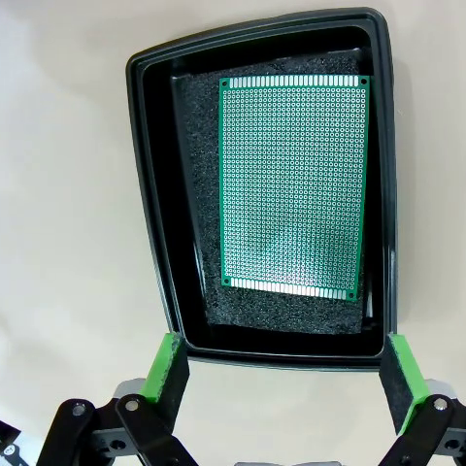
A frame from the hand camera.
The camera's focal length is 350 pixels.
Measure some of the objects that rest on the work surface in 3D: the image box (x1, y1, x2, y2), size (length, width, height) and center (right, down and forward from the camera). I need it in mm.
- black plastic tray: [126, 8, 397, 369], [190, 137, 32], [18, -16, 188] mm

